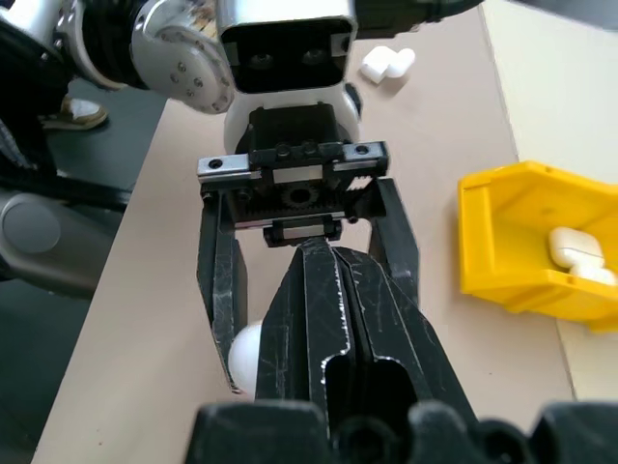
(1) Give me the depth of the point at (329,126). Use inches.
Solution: 5.5 inches
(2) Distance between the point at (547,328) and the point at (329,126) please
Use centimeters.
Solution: 29.7 centimeters
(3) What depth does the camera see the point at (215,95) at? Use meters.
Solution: 0.215 meters
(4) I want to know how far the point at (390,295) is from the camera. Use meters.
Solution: 0.071 meters
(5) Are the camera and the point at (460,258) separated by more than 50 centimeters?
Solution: no
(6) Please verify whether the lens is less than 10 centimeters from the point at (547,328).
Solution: no
